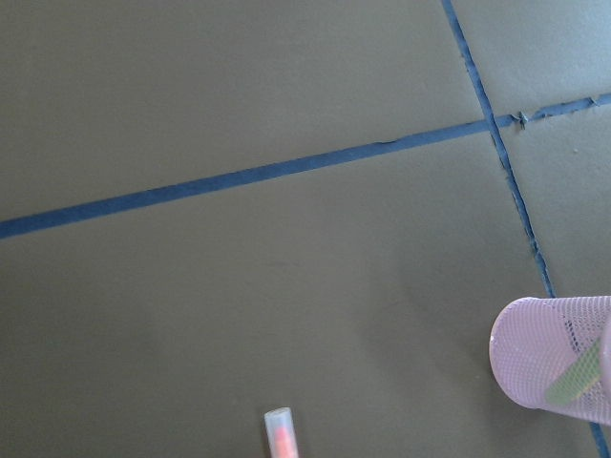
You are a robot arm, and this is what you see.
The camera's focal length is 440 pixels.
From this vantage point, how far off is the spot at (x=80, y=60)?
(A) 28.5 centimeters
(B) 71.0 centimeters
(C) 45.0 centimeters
A
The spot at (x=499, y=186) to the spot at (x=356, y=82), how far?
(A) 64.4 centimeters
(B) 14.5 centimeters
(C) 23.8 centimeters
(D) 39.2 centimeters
B
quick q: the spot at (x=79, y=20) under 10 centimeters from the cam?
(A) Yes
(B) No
B
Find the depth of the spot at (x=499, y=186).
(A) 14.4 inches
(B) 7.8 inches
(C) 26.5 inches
A
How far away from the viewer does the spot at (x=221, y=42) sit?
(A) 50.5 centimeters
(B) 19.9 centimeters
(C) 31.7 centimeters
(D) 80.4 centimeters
C
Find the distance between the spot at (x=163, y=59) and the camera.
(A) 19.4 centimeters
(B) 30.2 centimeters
B
